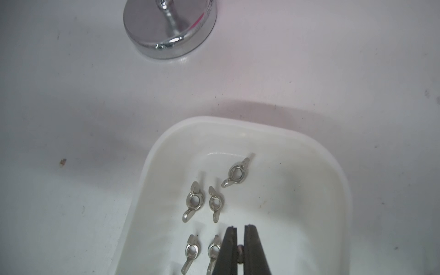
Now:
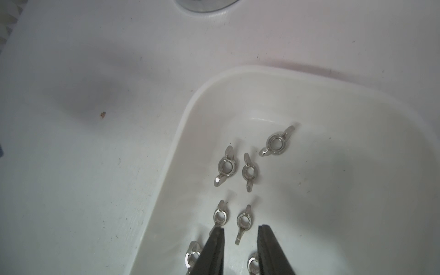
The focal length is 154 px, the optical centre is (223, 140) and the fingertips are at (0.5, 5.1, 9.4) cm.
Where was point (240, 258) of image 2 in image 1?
out of view
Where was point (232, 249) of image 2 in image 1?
out of view
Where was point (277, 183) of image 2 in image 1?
[242, 208]
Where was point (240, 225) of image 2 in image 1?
[211, 256]
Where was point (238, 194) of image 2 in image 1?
[207, 225]
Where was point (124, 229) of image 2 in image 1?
out of view
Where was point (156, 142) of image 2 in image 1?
[123, 185]
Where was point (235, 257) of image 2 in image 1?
out of view
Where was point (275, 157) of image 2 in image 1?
[237, 185]
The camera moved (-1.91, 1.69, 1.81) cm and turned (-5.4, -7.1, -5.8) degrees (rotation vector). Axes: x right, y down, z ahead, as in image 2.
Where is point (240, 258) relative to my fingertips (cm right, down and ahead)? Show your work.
In image 1: out of view, so can't triangulate
Depth by eye ~ 13.1 cm
Right of the camera ~ 1.4 cm
Down from the camera ~ 9.3 cm
From the fingertips = (right, down, depth) - fingertips = (1.4, 9.3, 13.1) - (0.5, 5.1, 9.4) = (0.9, 4.2, 3.7) cm
Is that point where the fingertips would close? no
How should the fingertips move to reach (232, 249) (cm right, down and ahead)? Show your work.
In image 1: out of view, so can't triangulate
Depth by eye ~ 13.4 cm
Right of the camera ~ 0.7 cm
Down from the camera ~ 8.9 cm
From the fingertips = (right, down, depth) - fingertips = (0.7, 8.9, 13.4) - (0.5, 5.1, 9.4) = (0.2, 3.8, 4.0) cm
Is that point where the fingertips would close? no
